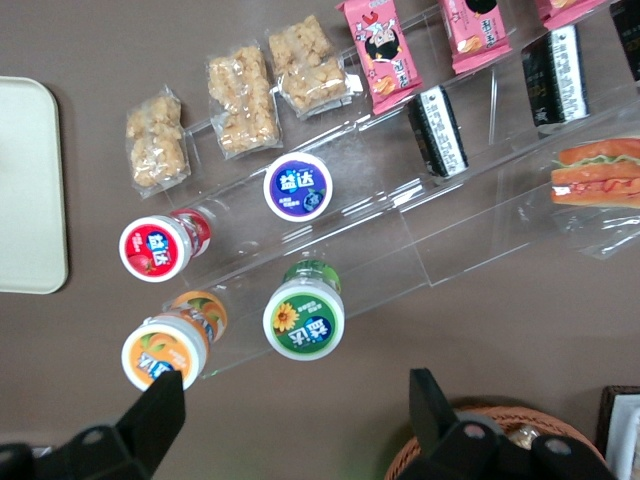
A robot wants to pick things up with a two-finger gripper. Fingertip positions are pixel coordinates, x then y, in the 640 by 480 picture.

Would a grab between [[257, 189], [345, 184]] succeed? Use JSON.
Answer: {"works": true}

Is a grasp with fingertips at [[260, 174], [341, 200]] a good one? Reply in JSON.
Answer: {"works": true}

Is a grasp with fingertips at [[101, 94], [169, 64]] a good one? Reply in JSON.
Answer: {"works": false, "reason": "misses"}

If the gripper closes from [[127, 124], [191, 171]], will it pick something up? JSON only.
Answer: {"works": false, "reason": "finger_hits_object"}

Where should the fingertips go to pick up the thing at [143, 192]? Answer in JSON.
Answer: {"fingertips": [[124, 151], [194, 132]]}

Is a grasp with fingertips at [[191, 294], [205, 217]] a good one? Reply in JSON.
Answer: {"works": false, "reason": "slips"}

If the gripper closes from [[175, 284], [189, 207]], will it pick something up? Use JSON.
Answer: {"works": true}

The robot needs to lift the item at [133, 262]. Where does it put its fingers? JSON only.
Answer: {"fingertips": [[149, 204], [186, 281]]}

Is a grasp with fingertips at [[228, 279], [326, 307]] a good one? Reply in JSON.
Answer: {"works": false, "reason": "finger_hits_object"}

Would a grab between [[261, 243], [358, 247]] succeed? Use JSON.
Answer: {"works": false, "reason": "misses"}

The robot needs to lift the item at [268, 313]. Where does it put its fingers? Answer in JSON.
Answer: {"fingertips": [[257, 296], [357, 317]]}

